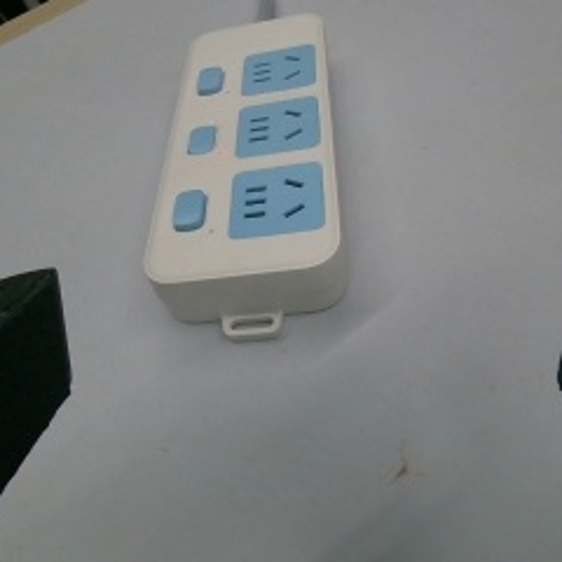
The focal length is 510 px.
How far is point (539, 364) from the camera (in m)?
0.161
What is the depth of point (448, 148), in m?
0.223
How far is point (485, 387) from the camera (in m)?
0.160
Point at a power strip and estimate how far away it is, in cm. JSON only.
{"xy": [249, 176], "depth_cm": 19.4}
